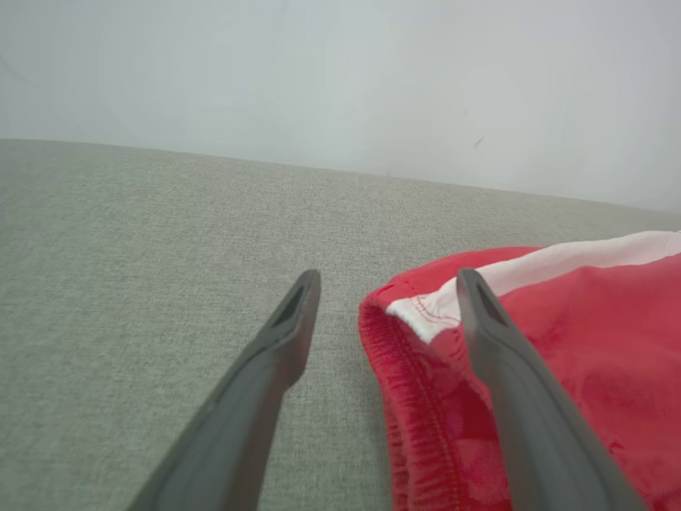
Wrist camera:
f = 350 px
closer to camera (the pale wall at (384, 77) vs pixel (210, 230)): Pixel (210, 230).
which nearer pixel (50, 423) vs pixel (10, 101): Pixel (50, 423).
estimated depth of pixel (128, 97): 45 centimetres.
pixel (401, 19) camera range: 40 centimetres.
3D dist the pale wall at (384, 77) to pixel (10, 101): 46 centimetres.
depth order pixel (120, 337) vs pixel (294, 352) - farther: Pixel (120, 337).
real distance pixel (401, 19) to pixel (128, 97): 34 centimetres.
